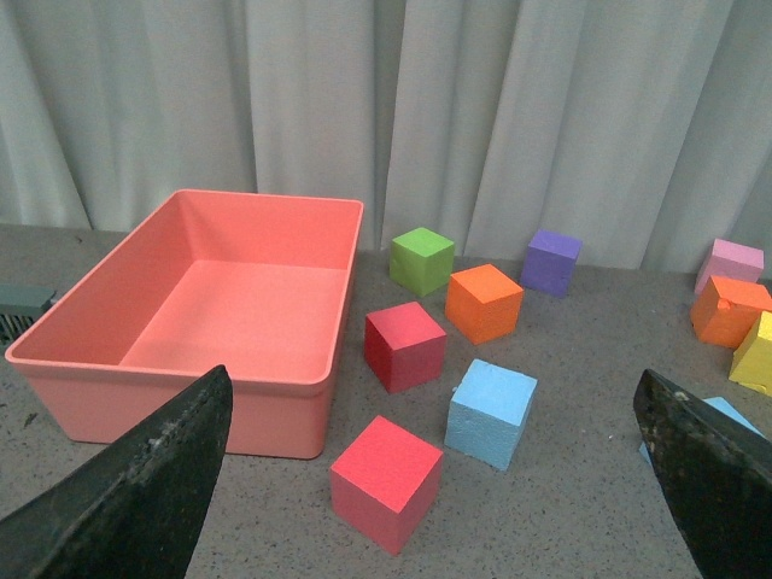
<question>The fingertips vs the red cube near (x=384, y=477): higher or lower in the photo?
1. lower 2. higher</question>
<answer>2</answer>
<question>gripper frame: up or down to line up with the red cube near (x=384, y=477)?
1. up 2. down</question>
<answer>2</answer>
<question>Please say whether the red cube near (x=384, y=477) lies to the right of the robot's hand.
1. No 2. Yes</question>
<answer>1</answer>
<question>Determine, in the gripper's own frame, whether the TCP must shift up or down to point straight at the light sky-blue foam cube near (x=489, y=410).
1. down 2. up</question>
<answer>1</answer>
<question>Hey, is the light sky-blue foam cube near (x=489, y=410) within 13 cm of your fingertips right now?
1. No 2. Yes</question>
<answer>1</answer>
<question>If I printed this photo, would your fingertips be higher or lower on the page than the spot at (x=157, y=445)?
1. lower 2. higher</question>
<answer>2</answer>
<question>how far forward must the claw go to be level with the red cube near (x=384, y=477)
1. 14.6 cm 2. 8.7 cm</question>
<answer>1</answer>
